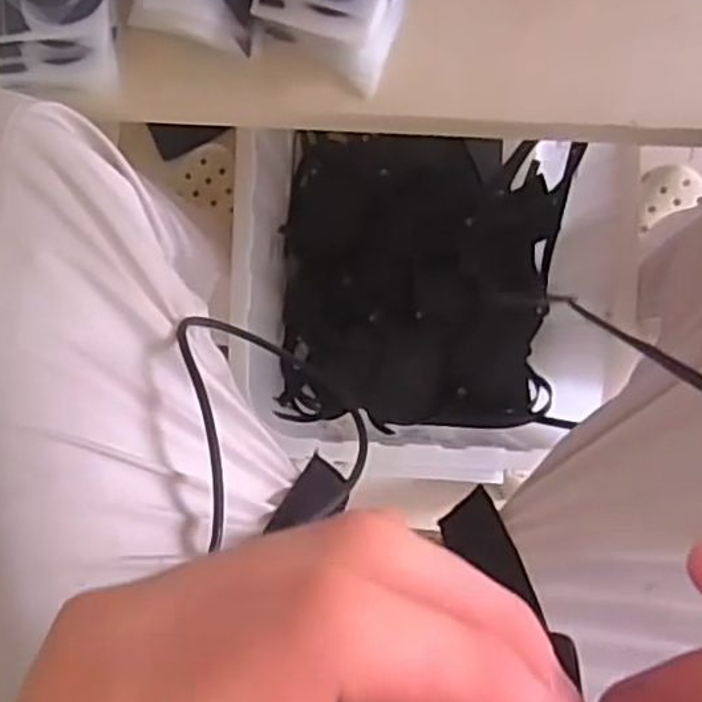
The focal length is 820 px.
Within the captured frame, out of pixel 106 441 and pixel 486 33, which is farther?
pixel 486 33

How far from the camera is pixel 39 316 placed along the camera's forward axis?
1.295ft

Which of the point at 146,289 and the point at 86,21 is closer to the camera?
the point at 146,289

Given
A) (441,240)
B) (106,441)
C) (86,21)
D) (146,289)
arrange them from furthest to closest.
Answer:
(441,240), (86,21), (146,289), (106,441)

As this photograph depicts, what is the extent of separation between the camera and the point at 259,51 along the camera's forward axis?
532 millimetres

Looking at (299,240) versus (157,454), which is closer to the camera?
(157,454)

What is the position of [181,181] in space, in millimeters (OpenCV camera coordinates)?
(-190, -189, 902)

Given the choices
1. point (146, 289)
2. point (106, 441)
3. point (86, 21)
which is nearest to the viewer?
point (106, 441)

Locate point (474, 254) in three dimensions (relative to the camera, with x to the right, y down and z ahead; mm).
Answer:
(119, -95, 831)

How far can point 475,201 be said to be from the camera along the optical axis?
840mm

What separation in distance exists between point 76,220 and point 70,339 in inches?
2.68

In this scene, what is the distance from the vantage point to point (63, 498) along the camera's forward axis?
1.218ft

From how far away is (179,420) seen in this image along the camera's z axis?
412mm

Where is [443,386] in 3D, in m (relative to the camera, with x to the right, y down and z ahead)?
(0.092, 0.036, 0.847)

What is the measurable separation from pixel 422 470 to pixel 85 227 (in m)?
0.34

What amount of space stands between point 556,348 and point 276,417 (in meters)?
0.28

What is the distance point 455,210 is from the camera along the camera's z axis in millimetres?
832

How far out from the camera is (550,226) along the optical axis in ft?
2.78

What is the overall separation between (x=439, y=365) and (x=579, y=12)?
38.7cm

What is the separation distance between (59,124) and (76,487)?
0.21 meters

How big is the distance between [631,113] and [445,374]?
0.36m

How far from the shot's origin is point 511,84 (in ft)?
1.78

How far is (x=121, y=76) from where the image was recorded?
527 mm
